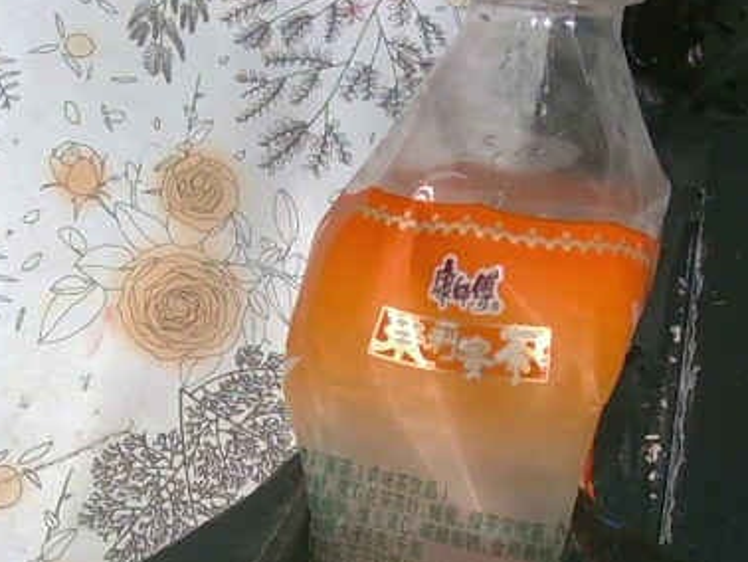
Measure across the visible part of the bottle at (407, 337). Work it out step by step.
Real size ~ 4.3 cm
Edge pixels: (294, 316), (615, 378)
Apparent size = sqrt((615 - 294)**2 + (378 - 316)**2) = 327 px
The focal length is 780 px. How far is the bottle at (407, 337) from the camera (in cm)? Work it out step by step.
Distance = focal length * real size / apparent size = 780 * 4.3 / 327 = 10.3 cm
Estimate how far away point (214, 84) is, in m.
0.280
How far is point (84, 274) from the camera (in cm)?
25.2
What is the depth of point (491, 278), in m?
0.097
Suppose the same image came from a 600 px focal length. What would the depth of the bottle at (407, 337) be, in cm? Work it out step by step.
Distance = focal length * real size / apparent size = 600 * 4.3 / 327 = 7.9 cm
